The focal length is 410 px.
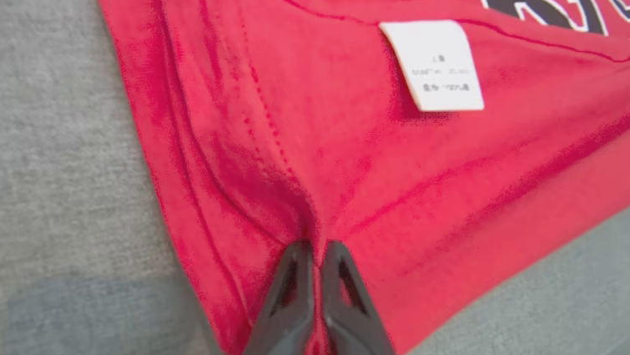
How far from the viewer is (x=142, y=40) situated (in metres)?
0.107

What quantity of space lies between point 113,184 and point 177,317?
1.42 inches

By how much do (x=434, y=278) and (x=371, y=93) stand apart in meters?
0.065

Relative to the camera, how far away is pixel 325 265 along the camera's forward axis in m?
0.095

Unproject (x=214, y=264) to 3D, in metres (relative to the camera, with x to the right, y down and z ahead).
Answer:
(-0.025, 0.022, 0.102)

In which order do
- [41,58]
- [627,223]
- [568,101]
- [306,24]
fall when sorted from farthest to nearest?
[627,223] > [568,101] > [306,24] > [41,58]

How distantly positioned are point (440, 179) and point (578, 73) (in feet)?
0.310

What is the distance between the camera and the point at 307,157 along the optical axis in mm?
114

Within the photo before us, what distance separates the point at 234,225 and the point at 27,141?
4.9 centimetres

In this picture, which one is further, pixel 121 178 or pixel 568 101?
pixel 568 101

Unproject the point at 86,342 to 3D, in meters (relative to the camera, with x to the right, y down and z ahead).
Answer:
(-0.052, 0.037, 0.089)

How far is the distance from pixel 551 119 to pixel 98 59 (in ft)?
0.539

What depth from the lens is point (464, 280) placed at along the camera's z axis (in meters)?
0.142

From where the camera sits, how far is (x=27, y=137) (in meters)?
0.092

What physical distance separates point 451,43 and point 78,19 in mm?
109

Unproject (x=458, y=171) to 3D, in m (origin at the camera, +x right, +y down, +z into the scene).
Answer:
(0.053, -0.002, 0.151)

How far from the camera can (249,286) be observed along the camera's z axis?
10.3cm

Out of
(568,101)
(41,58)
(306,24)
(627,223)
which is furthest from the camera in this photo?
(627,223)

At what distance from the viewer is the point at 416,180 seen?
13.8 cm

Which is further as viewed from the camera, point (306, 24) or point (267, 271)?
point (306, 24)

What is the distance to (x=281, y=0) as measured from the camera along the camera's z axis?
0.409ft

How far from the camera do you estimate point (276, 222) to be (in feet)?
0.352

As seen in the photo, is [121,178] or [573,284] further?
[573,284]
